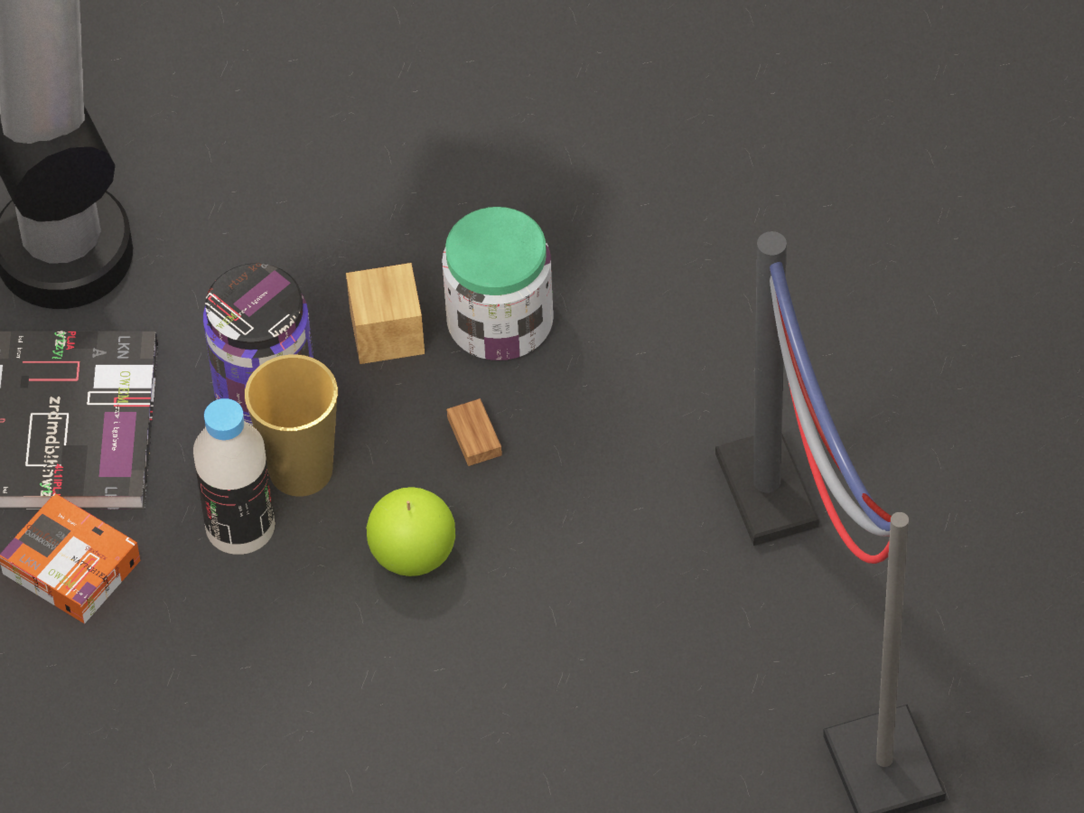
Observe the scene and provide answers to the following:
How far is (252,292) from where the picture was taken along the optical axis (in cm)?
367.9

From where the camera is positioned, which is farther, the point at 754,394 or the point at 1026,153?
the point at 1026,153

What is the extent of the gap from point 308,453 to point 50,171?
1.004 ft

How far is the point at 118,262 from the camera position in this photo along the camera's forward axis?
3.815 metres

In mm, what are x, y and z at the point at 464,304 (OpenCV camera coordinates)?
(-62, -82, 3727)

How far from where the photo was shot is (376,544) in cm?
363.1

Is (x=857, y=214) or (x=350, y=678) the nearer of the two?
(x=350, y=678)

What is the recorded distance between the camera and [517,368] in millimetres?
3778

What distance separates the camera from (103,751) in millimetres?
3584

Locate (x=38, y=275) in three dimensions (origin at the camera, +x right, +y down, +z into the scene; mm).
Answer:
(-413, -107, 3802)

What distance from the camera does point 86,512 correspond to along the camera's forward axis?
3675 mm

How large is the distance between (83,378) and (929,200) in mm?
718

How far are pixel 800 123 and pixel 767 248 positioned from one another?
0.505 meters

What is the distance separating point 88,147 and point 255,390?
9.30 inches

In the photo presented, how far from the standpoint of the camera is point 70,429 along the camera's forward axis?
3.732m

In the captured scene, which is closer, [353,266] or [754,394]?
[754,394]

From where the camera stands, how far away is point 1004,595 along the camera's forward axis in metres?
3.641
